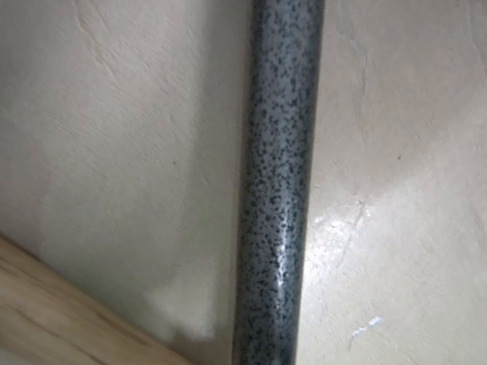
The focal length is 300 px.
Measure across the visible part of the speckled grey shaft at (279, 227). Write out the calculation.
Real span ≈ 2.2 cm
Edges: (240, 225), (305, 229)
Apparent span = √((305 − 240)² + (229 − 225)²) = 65 px
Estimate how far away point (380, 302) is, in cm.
14.1
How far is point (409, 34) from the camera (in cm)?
11.6
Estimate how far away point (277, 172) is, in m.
0.094
